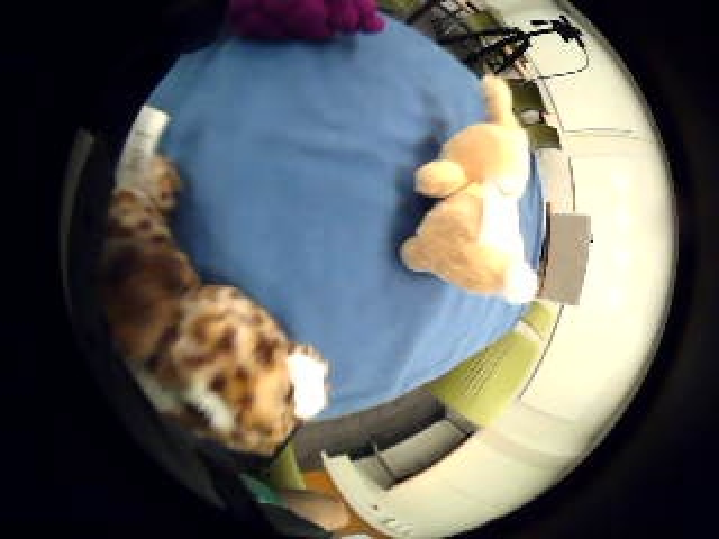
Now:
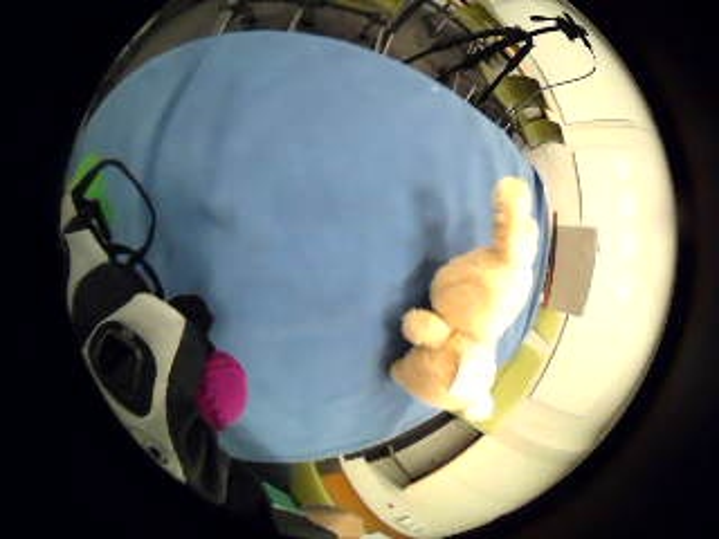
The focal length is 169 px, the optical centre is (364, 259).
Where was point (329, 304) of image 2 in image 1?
[349, 136]
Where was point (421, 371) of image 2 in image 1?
[441, 226]
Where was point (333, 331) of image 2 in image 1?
[348, 165]
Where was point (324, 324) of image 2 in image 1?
[341, 154]
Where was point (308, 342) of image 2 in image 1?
[321, 167]
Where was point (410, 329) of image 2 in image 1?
[424, 178]
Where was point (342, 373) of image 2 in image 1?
[349, 232]
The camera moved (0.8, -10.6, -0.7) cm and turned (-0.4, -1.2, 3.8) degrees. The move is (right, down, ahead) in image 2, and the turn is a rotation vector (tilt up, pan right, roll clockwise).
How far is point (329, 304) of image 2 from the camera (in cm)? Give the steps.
Match in image 1: (349, 136)
Lens distortion: too large to triangulate
Depth by eye ≈ 10.0 cm
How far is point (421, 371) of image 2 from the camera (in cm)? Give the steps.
Match in image 1: (441, 226)
Lens distortion: too large to triangulate
Depth by eye ≈ 10.5 cm
